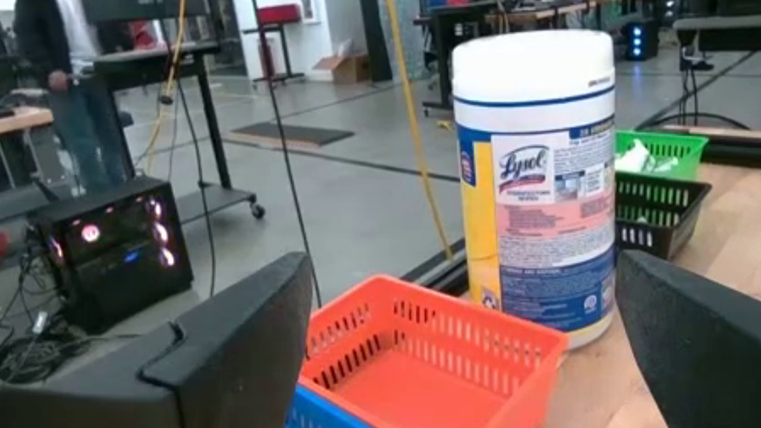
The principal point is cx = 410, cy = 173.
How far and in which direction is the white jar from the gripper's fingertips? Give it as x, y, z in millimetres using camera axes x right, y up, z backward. (66, 17, -227)
